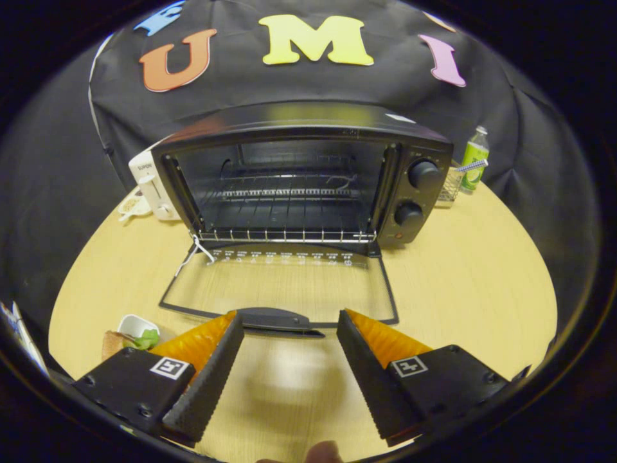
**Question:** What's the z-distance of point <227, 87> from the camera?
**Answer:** 45 cm

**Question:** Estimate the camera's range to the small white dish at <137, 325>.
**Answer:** 17 cm

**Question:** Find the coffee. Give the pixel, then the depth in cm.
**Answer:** no coffee in this image

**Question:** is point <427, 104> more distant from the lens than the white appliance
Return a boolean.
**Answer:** true

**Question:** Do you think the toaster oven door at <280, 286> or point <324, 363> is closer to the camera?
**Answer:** point <324, 363>

